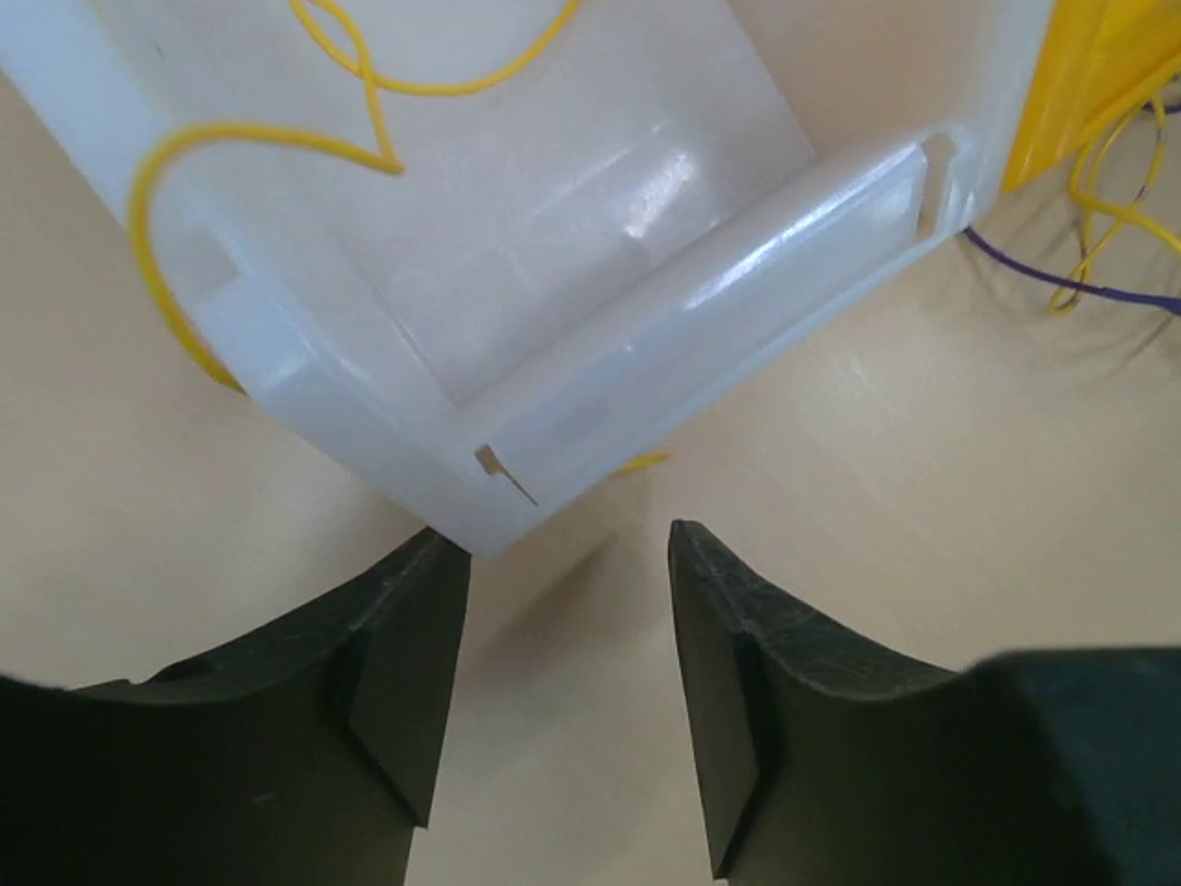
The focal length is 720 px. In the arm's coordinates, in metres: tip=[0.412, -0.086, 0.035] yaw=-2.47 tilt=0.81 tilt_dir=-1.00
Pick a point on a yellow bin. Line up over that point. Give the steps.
Yellow bin: pixel (1113, 50)
Going straight down, the gripper lands at: (562, 515)
Offset right in the image ~ 0.098 m
Offset up in the image ~ 0.088 m
Image right, in the arm's axes = (cos(yaw), sin(yaw)) = (cos(-2.47), sin(-2.47)) = (-0.783, -0.622)
Image up, in the arm's axes = (-sin(yaw), cos(yaw)) = (0.622, -0.783)
Move = offset right * image right + offset up * image up = 0.098 * (-0.783, -0.622) + 0.088 * (0.622, -0.783) = (-0.022, -0.130) m
Target = tip + move = (0.412, -0.086) + (-0.022, -0.130) = (0.390, -0.216) m
Distance to move = sqrt((-0.022)**2 + (-0.130)**2) = 0.132 m
Lined up already (within 0.02 m)? 0.132 >= 0.02, so no
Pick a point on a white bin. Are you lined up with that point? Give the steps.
White bin: pixel (609, 231)
Going straight down, the gripper lands at: (562, 515)
Offset right in the image ~ 0.012 m
Offset up in the image ~ 0.065 m
Image right, in the arm's axes = (cos(yaw), sin(yaw)) = (cos(-2.47), sin(-2.47)) = (-0.783, -0.622)
Image up, in the arm's axes = (-sin(yaw), cos(yaw)) = (0.622, -0.783)
Move = offset right * image right + offset up * image up = 0.012 * (-0.783, -0.622) + 0.065 * (0.622, -0.783) = (0.031, -0.058) m
Target = tip + move = (0.412, -0.086) + (0.031, -0.058) = (0.443, -0.144) m
Distance to move = sqrt(0.031**2 + (-0.058)**2) = 0.066 m
Lined up (within 0.02 m)? 0.066 >= 0.02, so no
